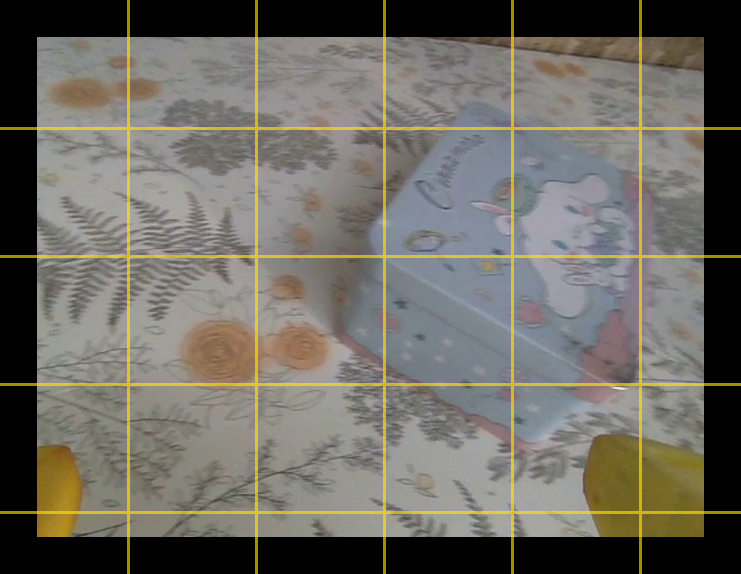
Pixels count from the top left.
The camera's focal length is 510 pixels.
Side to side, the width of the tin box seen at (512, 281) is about 127 millimeters.
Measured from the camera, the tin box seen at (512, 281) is 228 millimeters away.
